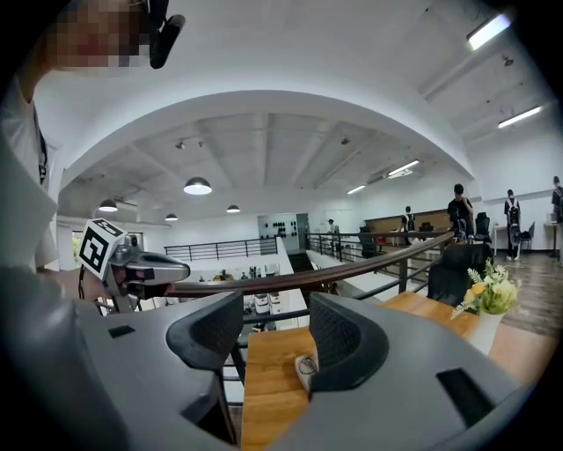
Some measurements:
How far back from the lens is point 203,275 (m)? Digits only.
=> 5.933
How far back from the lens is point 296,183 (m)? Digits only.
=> 6.193
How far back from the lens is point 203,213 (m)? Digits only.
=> 5.787
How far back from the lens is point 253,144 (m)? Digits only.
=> 3.184
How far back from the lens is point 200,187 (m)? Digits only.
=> 2.130
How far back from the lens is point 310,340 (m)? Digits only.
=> 0.456
